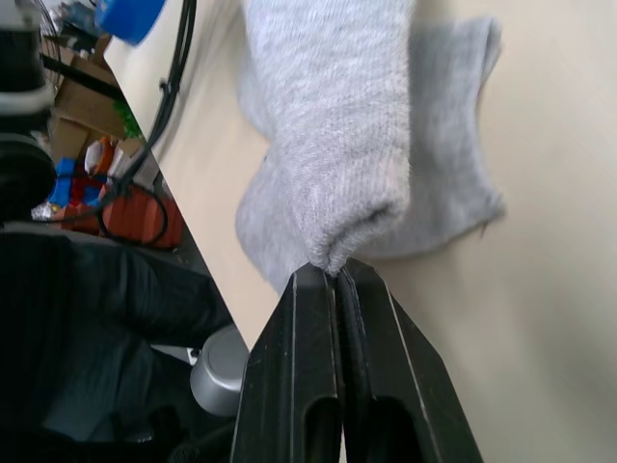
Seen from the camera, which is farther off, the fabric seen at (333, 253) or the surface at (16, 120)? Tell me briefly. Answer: Farther: the surface at (16, 120)
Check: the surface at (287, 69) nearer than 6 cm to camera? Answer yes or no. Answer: No
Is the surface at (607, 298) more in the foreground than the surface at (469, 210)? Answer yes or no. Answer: Yes
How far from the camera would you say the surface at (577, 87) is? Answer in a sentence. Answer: Its depth is about 11.1 cm.
